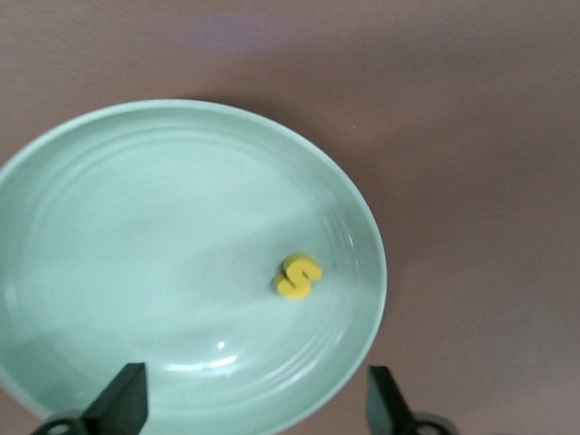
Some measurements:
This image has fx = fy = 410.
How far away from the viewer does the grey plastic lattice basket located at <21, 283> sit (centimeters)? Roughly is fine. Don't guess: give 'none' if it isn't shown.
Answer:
none
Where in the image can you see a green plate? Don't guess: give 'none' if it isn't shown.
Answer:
<72, 237>
